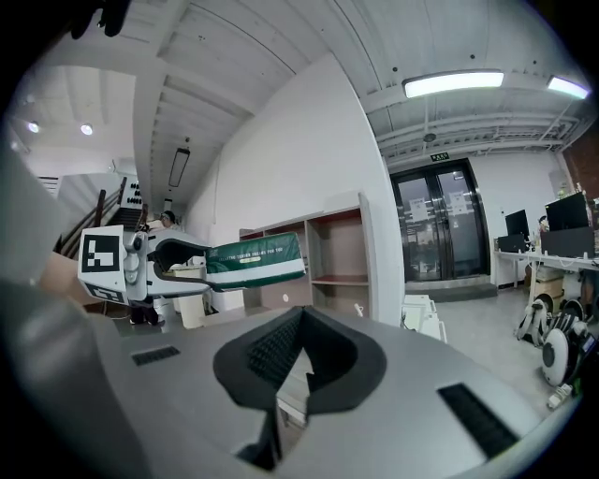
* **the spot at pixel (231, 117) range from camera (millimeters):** 1422
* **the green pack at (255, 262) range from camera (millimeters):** 204
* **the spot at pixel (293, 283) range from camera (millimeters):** 830
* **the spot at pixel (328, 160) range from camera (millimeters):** 702
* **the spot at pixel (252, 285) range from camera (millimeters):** 201
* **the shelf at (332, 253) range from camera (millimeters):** 680
